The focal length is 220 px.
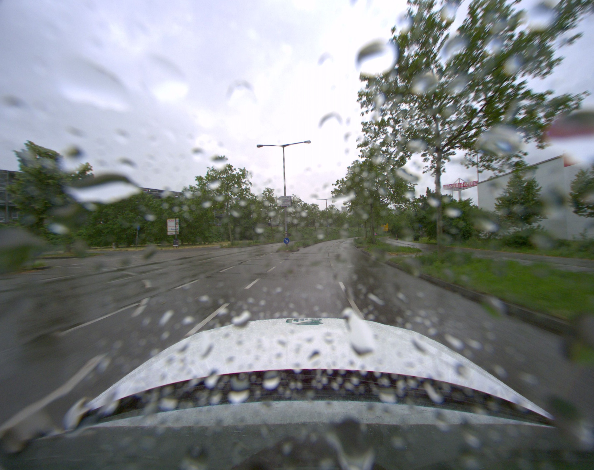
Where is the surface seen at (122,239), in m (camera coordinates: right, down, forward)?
(-31.85, 1.01, 39.73)

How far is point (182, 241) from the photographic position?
38.8 m

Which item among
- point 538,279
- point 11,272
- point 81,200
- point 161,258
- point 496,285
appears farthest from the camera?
point 81,200

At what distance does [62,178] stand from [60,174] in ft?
2.84

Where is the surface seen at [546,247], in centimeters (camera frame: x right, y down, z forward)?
(1389, 76, 1259)

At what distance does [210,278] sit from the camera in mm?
7762

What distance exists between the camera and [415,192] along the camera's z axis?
2220cm

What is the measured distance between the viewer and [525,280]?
5397mm

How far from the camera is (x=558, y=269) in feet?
22.4

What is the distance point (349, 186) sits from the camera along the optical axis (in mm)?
26146

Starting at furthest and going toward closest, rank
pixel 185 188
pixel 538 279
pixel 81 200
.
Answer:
1. pixel 185 188
2. pixel 81 200
3. pixel 538 279

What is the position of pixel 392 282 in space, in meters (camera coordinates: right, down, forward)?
(2.88, 1.50, 6.98)

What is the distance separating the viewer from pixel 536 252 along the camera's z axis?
475 inches

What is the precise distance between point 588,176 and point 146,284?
3038 cm

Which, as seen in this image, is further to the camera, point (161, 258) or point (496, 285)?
point (161, 258)

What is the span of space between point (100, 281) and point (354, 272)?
29.8 feet

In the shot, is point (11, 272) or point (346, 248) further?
point (346, 248)

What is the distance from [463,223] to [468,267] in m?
15.4

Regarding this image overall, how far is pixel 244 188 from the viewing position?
99.0 ft

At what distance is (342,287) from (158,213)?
115ft

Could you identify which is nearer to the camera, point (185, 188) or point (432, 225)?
point (432, 225)

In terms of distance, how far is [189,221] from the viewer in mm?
38313

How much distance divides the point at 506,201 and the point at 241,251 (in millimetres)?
27877
